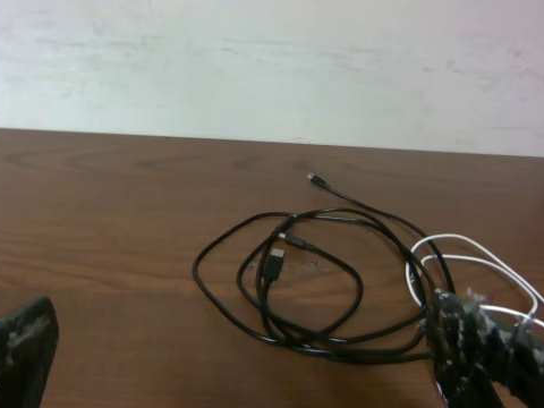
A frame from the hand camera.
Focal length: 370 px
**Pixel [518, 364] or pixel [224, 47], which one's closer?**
Pixel [518, 364].

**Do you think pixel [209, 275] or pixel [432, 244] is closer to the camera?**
Pixel [209, 275].

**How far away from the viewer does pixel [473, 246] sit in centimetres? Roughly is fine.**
Approximately 42 cm.

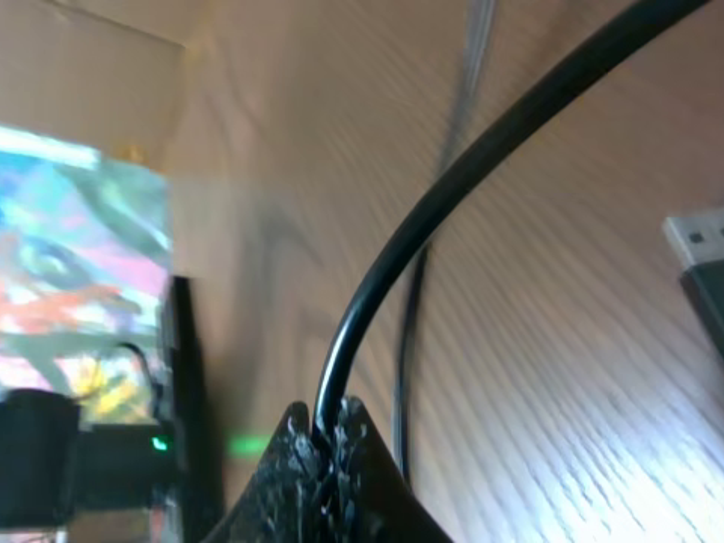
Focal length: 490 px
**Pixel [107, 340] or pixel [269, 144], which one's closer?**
Pixel [269, 144].

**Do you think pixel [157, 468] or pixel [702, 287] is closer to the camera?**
Pixel [702, 287].

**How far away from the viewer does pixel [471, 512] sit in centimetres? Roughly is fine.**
Approximately 16 cm.

